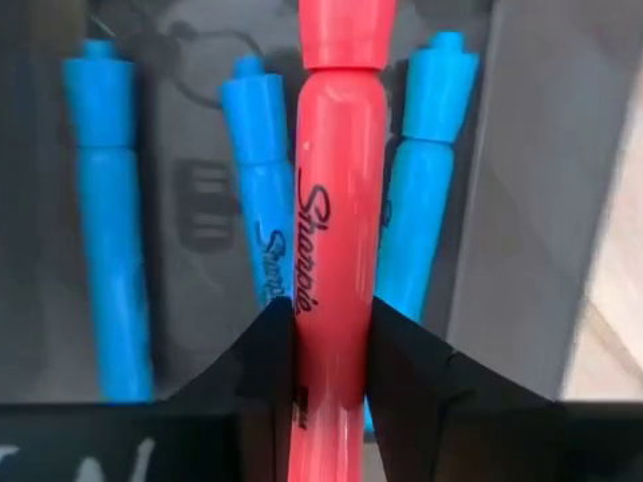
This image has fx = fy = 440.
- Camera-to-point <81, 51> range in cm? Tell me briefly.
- I'd estimate 12.9cm.
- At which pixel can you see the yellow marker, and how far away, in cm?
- I can't tell, because I don't see any yellow marker.
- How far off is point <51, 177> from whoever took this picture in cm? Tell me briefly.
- 13.8cm from the camera.
